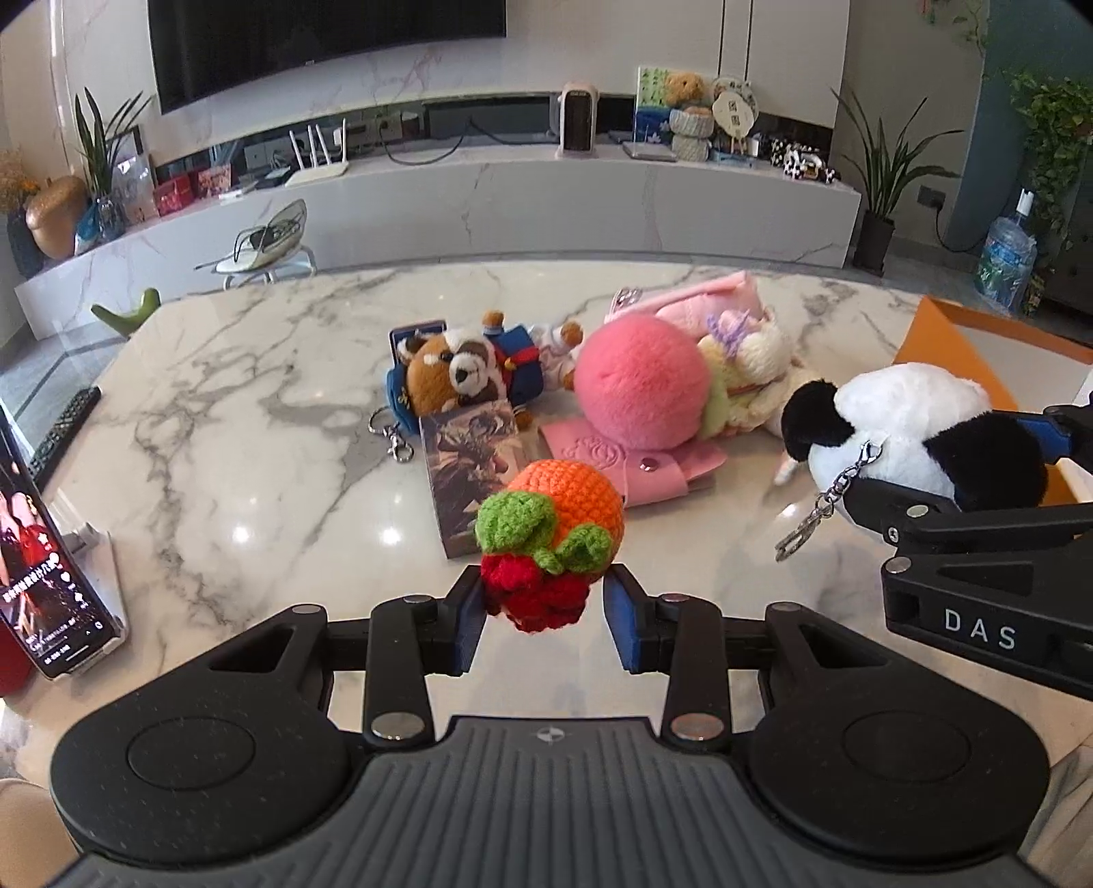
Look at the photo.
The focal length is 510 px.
Can you confirm whether the pink pompom is narrower than 15 centimeters?
(A) Yes (B) No
Answer: (A)
does moving the pink pompom to the crocheted orange toy mean bringing it closer to the camera or farther from the camera?
(A) closer (B) farther
Answer: (A)
If the robot picked up the crocheted orange toy and set it down at the pink wallet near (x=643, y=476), would the object move farther from the camera or closer to the camera?
(A) farther (B) closer
Answer: (A)
